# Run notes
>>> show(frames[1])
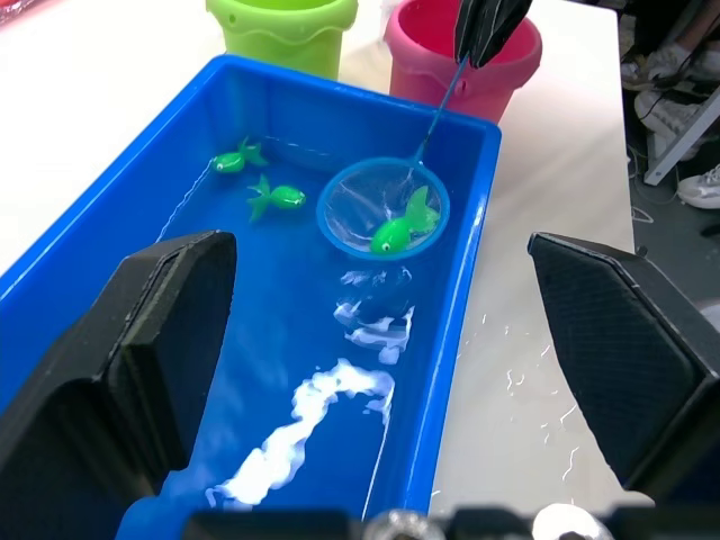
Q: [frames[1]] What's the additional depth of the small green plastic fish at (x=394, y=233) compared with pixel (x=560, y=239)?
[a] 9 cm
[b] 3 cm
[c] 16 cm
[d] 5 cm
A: [c] 16 cm
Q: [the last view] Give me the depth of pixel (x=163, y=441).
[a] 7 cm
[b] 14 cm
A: [a] 7 cm
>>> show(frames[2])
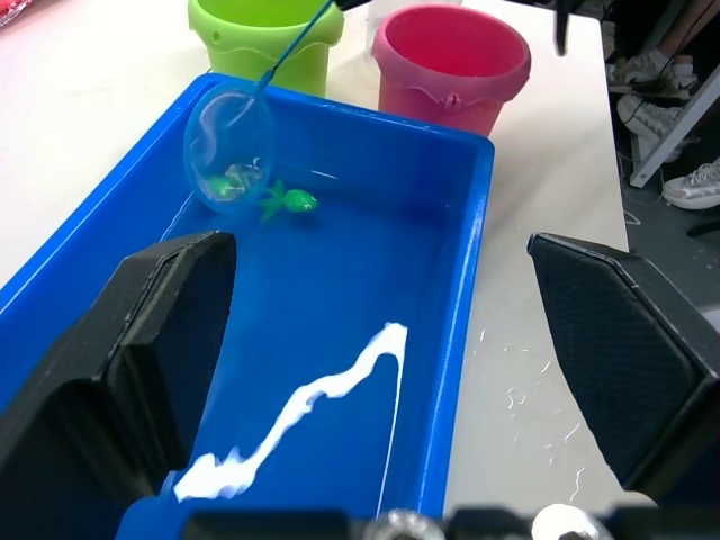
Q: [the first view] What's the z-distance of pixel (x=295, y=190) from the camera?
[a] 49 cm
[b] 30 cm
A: [b] 30 cm
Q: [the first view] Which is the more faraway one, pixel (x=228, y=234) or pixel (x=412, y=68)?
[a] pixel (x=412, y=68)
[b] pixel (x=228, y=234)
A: [a] pixel (x=412, y=68)
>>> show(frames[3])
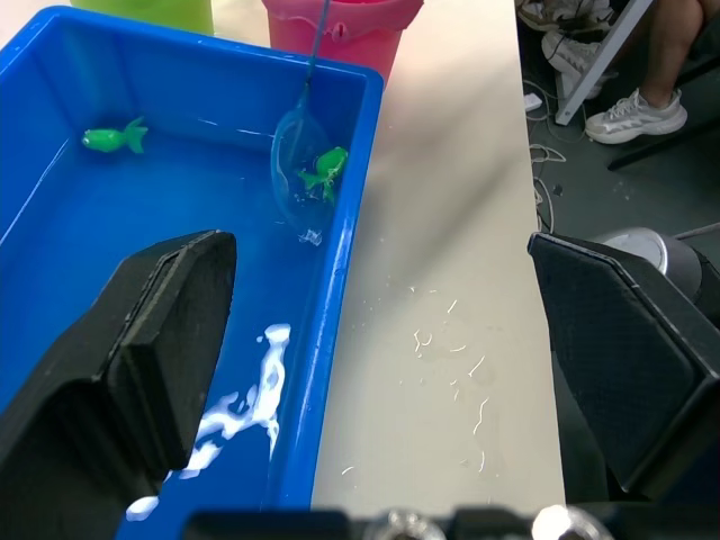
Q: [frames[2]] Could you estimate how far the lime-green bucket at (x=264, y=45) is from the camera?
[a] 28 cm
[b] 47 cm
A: [a] 28 cm
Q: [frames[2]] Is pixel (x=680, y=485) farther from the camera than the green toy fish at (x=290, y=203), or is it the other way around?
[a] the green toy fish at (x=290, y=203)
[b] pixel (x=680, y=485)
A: [a] the green toy fish at (x=290, y=203)
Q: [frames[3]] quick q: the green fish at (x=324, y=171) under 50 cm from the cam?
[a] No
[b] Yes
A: [b] Yes
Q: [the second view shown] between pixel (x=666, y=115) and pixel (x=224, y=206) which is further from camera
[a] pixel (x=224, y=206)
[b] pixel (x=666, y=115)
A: [b] pixel (x=666, y=115)
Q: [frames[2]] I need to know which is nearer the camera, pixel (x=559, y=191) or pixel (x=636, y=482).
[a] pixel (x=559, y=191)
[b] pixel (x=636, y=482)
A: [b] pixel (x=636, y=482)
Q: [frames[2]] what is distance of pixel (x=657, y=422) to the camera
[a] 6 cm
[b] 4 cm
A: [a] 6 cm
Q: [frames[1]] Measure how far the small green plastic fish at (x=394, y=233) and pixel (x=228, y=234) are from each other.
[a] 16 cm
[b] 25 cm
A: [a] 16 cm
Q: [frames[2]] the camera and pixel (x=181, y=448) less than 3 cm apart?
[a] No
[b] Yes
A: [a] No
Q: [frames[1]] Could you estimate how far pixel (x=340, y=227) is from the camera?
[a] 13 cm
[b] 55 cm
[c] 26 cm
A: [c] 26 cm
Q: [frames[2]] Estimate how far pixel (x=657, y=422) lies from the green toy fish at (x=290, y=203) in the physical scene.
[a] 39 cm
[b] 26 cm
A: [b] 26 cm
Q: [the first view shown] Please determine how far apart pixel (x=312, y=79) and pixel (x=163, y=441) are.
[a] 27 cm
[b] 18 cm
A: [a] 27 cm
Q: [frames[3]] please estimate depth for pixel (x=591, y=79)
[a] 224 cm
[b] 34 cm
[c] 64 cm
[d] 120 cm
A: [d] 120 cm
